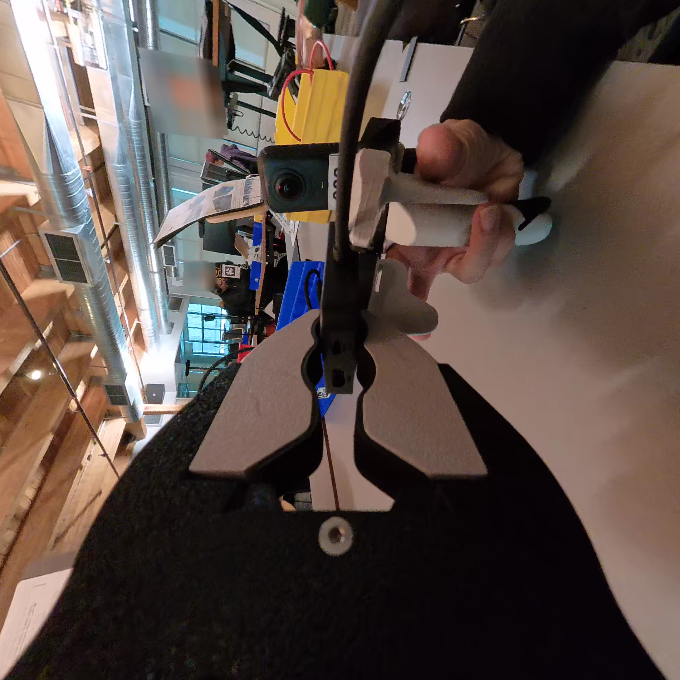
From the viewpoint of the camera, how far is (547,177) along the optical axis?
7.75 inches

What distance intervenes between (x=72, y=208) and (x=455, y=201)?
4212 mm

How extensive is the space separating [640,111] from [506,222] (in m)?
0.081

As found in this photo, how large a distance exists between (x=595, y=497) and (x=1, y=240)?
16.452ft

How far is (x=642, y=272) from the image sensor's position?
0.482 ft

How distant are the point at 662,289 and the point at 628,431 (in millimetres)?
72

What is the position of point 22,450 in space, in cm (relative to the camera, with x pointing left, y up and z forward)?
(387.9, -134.1, 350.9)

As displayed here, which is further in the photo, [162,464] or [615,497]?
[615,497]

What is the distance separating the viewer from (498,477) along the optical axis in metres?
0.062

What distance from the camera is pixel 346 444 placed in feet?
1.604

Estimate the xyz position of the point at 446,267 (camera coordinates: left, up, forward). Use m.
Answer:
(-0.074, 0.051, 0.201)

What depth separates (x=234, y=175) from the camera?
2050 mm

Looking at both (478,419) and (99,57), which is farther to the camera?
(99,57)

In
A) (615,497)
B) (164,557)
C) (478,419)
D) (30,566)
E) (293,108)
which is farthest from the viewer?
(293,108)

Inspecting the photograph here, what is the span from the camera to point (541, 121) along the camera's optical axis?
0.186 meters

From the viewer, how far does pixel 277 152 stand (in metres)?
0.202

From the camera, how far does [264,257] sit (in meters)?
3.243

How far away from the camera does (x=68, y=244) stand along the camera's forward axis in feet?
10.139

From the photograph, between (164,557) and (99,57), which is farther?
(99,57)

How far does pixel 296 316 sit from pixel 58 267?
410.8 cm

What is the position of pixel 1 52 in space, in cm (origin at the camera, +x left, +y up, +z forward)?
(258.4, 220.1, 217.7)

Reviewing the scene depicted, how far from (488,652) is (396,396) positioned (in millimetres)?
50

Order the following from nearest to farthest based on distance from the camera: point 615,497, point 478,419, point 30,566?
point 478,419 → point 615,497 → point 30,566
